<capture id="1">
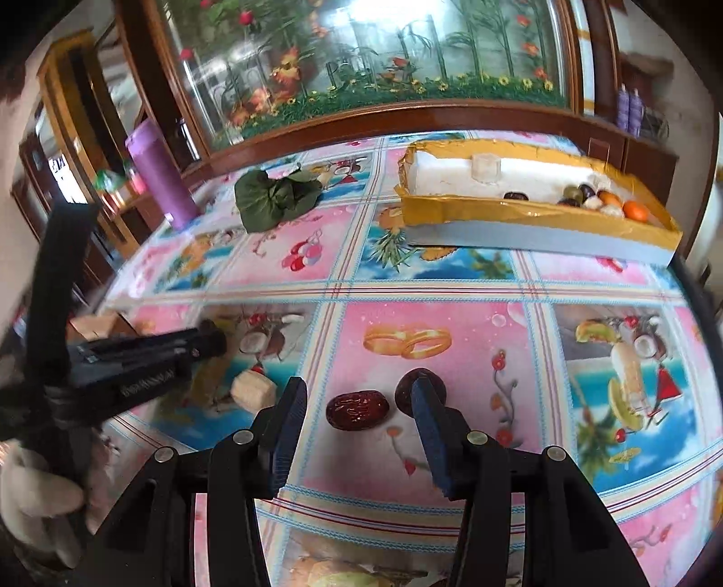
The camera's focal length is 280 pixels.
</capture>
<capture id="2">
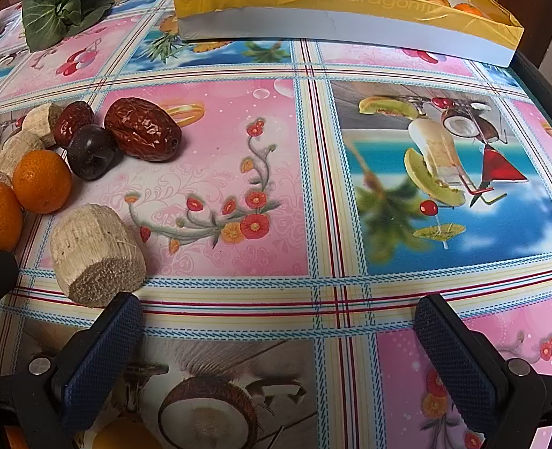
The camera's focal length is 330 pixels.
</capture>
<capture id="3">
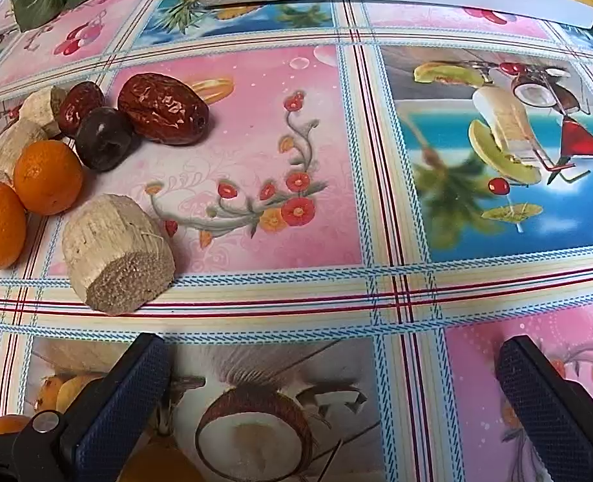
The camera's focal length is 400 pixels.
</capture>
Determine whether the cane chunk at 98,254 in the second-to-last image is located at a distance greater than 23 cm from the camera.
No.
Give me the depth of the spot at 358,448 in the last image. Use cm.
10.1 cm.
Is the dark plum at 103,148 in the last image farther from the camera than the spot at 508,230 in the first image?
No.
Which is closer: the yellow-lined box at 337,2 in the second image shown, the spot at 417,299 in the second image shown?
The spot at 417,299 in the second image shown.
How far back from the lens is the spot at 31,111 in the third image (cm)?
15.8 cm.
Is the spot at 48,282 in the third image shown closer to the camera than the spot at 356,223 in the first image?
Yes.
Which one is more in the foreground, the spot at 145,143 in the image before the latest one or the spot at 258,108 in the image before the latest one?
The spot at 145,143 in the image before the latest one.
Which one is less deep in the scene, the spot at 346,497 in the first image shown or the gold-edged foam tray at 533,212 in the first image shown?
The spot at 346,497 in the first image shown.
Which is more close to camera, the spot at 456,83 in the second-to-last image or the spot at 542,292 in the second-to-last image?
The spot at 542,292 in the second-to-last image.
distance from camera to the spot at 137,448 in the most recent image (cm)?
10.4 cm.
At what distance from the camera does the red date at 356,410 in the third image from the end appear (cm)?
13.6 cm.
